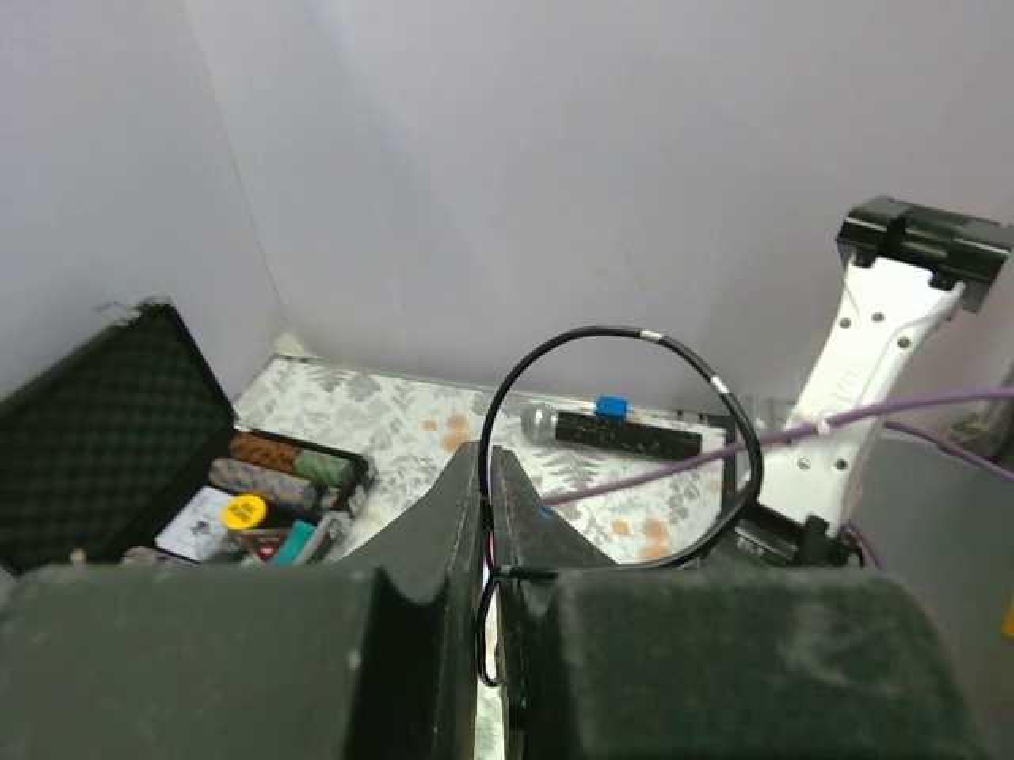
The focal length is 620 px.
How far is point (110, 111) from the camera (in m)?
0.680
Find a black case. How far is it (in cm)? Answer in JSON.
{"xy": [111, 439], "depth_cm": 68.6}
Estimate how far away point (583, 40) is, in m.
0.626
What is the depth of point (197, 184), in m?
0.818
